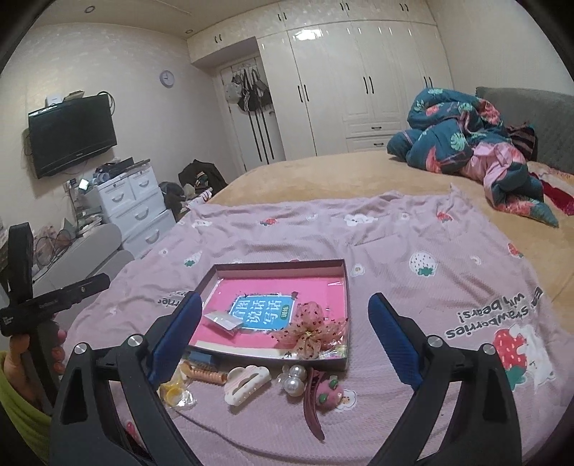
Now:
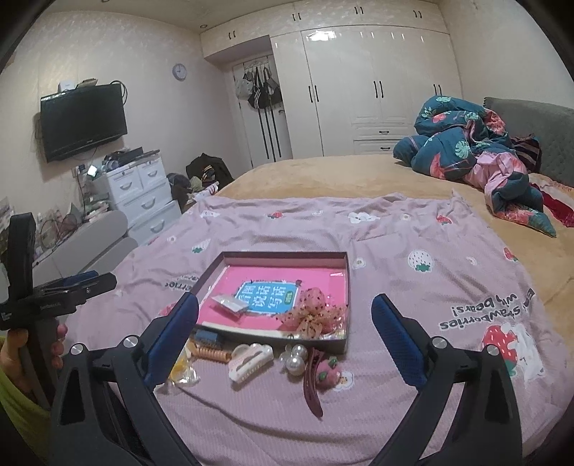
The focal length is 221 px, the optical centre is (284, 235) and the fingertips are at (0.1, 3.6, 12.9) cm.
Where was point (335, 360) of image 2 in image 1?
[336, 381]
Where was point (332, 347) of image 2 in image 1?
[332, 366]
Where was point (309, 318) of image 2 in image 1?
[306, 335]
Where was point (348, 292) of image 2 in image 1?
[347, 303]
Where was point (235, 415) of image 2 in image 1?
[234, 439]
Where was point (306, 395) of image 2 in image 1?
[306, 417]
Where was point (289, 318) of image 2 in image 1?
[286, 336]
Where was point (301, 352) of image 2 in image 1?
[300, 373]
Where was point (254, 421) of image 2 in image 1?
[254, 445]
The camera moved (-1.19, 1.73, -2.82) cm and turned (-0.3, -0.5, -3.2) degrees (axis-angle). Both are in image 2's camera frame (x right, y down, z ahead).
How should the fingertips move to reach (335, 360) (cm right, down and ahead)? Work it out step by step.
In image 1: (336, 381)
Lens distortion: too large to triangulate
Depth by eye ≈ 25.4 cm
Right of the camera ≈ 6.8 cm
Down from the camera ≈ 16.7 cm
From the fingertips = (right, down, depth) − fingertips = (6.8, 16.7, 25.4) − (0.1, 3.6, 12.9) = (6.7, 13.1, 12.5) cm
Between the fingers? no
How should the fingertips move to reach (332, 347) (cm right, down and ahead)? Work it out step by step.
In image 1: (332, 366)
Lens distortion: too large to triangulate
Depth by eye ≈ 28.7 cm
Right of the camera ≈ 6.9 cm
Down from the camera ≈ 16.3 cm
From the fingertips = (right, down, depth) − fingertips = (6.9, 16.3, 28.7) − (0.1, 3.6, 12.9) = (6.8, 12.7, 15.8) cm
Between the fingers? no
